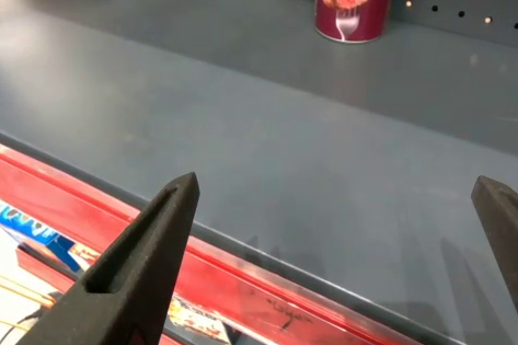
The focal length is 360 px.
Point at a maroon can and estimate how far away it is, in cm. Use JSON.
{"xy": [349, 21], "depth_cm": 31.6}
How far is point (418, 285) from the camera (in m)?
0.178
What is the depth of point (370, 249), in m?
0.191
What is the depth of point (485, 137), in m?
0.243
